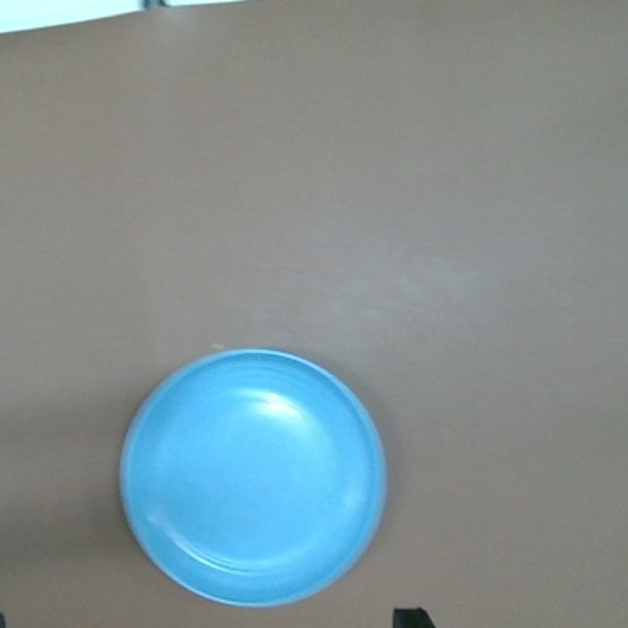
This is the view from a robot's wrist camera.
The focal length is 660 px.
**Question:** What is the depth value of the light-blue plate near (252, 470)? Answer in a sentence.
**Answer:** From where the picture was taken, the light-blue plate near (252, 470) is about 51.3 cm away.

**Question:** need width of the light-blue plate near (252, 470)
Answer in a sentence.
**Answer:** In reality, the light-blue plate near (252, 470) is 20.3 cm wide.

